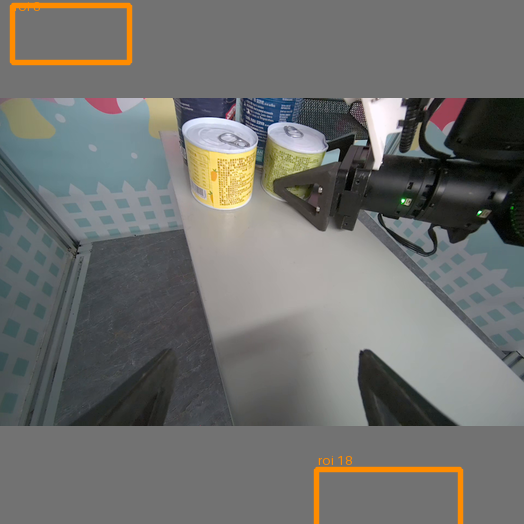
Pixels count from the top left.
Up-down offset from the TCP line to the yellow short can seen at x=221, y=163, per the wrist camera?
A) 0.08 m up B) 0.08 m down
A)

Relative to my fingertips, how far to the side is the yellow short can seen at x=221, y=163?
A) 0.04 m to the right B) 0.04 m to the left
B)

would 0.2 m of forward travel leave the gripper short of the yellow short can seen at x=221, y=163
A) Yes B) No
B)

